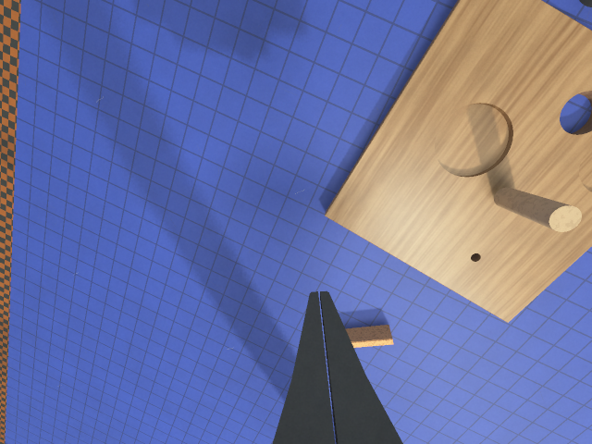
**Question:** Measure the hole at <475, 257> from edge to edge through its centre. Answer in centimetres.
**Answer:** 0.8 cm.

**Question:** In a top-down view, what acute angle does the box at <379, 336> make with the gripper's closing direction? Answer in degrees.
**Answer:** 12 deg.

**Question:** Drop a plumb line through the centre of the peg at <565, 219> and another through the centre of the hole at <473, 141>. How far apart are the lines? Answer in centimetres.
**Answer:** 5.3 cm.

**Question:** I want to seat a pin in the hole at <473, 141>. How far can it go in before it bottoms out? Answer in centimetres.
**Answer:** 0.6 cm.

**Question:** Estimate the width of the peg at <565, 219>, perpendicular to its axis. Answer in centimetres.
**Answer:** 1.6 cm.

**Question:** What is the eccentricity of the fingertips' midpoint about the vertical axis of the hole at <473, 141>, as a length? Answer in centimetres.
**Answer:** 12.7 cm.

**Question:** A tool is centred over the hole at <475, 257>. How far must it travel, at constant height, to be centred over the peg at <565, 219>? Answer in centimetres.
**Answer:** 5.5 cm.

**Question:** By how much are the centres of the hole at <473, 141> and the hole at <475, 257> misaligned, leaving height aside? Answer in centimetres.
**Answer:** 9.8 cm.

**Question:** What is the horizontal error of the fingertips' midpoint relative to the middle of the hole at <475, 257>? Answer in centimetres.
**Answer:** 13.0 cm.

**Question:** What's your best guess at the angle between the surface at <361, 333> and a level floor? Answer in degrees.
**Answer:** 90 deg.

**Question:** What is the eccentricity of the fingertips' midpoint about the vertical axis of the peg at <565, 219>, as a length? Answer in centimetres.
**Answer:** 14.1 cm.

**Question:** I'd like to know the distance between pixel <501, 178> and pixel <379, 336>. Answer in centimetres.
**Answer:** 17.7 cm.

